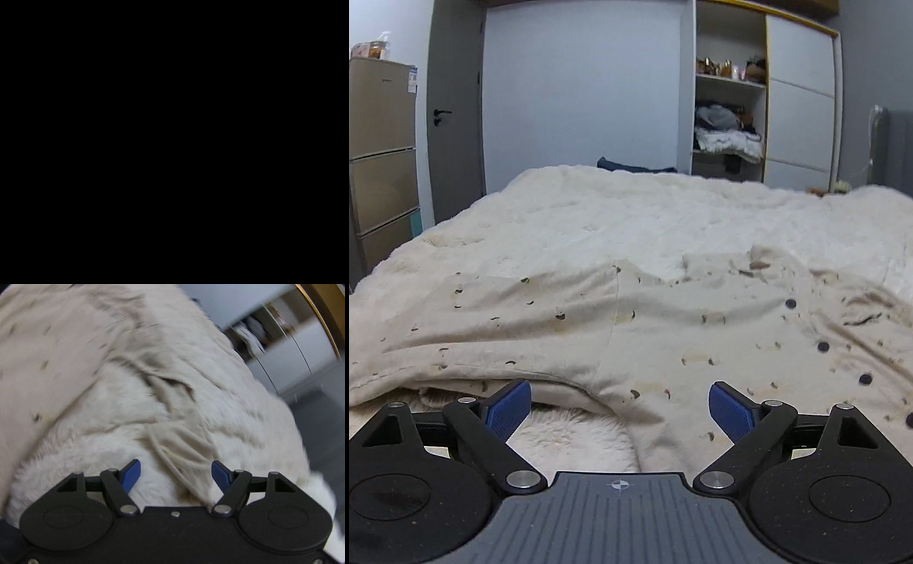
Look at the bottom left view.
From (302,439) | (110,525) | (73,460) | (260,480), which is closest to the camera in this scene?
(110,525)

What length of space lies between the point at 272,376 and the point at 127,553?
228.3 cm

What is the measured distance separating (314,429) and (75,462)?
1.499m

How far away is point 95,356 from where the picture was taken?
164 millimetres

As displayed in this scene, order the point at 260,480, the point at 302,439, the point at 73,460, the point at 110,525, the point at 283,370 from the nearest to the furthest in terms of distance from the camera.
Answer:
1. the point at 110,525
2. the point at 260,480
3. the point at 73,460
4. the point at 302,439
5. the point at 283,370

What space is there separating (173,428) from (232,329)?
2.157 metres

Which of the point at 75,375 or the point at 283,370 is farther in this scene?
the point at 283,370

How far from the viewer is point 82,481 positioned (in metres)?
0.074

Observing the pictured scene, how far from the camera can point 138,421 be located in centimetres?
18.8

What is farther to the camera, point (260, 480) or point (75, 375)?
point (75, 375)

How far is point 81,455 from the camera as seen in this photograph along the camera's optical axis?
0.121m

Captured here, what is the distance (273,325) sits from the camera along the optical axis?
1551 mm

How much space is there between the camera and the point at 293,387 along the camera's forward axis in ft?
5.602

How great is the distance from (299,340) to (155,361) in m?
2.164

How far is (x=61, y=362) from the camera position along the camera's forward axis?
0.125m

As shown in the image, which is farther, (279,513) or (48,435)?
(48,435)

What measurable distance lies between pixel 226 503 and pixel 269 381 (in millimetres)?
2248

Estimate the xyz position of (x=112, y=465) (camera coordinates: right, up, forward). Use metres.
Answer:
(-0.057, -0.033, 0.133)

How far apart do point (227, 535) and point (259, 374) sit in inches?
87.67

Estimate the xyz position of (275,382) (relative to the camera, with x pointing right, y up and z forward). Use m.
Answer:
(1.323, 0.619, 1.799)

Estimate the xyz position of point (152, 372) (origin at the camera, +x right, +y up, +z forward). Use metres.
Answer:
(-0.039, 0.092, 0.254)

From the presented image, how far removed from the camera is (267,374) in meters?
1.792

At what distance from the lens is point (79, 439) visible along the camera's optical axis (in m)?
0.129
